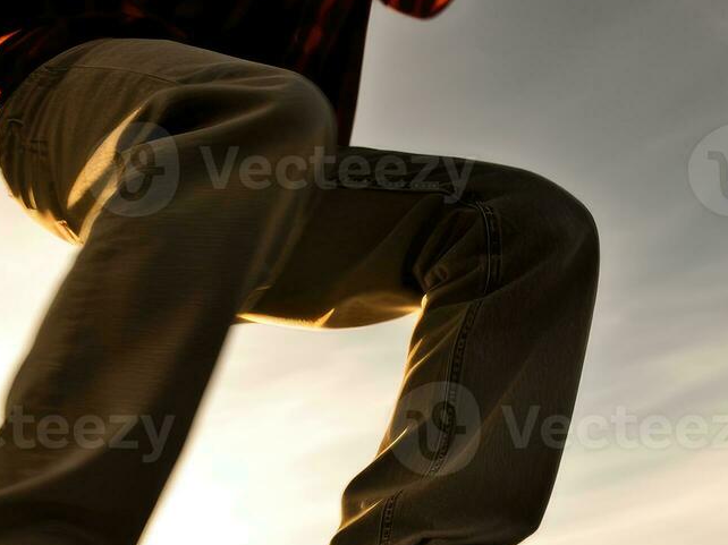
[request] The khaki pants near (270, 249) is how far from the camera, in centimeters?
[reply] About 139.8 cm.
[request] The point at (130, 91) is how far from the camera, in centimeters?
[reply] About 140.8 cm.
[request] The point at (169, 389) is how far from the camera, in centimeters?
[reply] About 129.9 cm.
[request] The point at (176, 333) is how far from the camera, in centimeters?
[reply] About 130.6 cm.
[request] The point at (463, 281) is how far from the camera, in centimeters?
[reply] About 158.0 cm.
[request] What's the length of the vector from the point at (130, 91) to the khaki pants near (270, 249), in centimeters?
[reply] About 21.1 cm.
